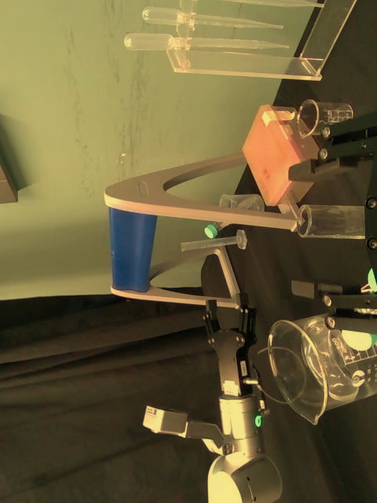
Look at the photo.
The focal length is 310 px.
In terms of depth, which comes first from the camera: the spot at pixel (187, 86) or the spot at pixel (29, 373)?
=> spot at pixel (187, 86)
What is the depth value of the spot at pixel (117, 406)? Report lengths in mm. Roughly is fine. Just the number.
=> 1151
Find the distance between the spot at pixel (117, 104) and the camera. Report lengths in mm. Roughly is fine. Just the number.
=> 702
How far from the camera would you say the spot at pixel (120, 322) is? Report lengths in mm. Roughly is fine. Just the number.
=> 980
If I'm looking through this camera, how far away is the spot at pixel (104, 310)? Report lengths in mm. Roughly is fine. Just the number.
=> 1003
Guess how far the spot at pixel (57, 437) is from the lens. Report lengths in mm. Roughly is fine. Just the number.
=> 1076
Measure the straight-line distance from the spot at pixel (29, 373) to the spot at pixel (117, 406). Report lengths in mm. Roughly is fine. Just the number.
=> 342
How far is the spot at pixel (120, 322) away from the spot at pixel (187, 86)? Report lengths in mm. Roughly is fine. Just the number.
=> 699
